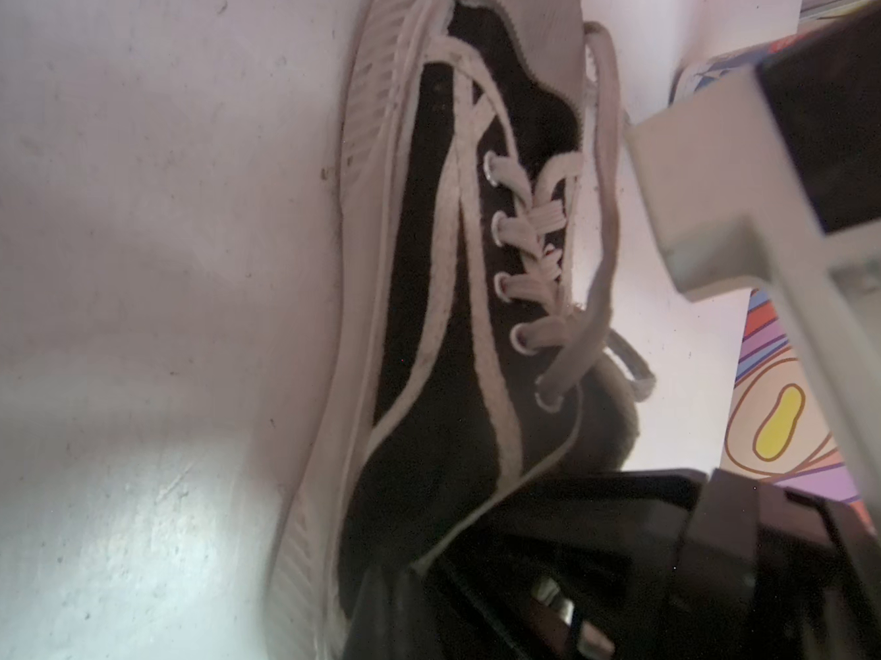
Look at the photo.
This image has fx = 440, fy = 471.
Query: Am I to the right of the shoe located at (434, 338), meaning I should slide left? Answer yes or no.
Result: No.
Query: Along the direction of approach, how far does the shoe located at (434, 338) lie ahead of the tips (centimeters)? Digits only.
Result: 4.0
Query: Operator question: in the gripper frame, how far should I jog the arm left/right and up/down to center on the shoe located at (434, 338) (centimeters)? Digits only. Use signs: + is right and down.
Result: [1.3, -3.8]
